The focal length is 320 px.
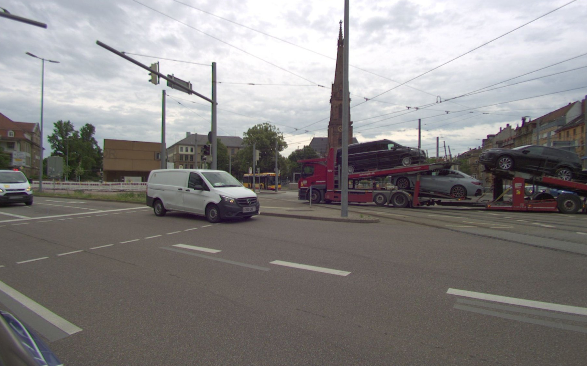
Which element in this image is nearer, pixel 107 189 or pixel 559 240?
pixel 559 240

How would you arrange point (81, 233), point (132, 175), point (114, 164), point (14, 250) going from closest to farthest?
1. point (14, 250)
2. point (81, 233)
3. point (114, 164)
4. point (132, 175)

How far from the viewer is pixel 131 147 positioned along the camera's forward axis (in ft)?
168

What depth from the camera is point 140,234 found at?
9002mm

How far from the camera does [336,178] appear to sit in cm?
2034

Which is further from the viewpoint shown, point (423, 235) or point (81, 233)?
point (81, 233)

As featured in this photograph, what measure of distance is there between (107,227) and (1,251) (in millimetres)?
3412

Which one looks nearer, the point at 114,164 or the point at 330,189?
the point at 330,189

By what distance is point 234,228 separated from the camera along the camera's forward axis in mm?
10055

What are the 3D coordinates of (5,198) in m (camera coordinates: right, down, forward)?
(-14.94, 0.80, 16.46)

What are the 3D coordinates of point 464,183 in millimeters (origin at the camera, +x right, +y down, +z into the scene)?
(8857, 5, 16971)

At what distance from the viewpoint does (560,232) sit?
9141 millimetres

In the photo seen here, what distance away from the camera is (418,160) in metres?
18.0

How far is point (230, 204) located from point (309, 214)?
10.3ft

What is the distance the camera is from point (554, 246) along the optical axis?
23.2 feet

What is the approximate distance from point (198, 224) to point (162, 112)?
1283cm

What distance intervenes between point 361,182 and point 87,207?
16.4 meters

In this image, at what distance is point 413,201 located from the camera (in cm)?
1804

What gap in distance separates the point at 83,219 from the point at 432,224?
1274cm

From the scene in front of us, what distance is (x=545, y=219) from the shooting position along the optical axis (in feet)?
42.8

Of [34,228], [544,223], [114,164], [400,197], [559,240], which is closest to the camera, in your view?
[559,240]

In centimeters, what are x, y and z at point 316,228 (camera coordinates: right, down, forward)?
(69, 135, 984)

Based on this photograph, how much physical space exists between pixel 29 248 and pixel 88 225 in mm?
3677
